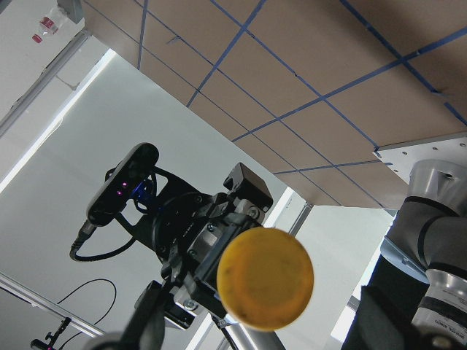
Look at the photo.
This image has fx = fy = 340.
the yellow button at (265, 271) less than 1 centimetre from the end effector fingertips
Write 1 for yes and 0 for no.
0
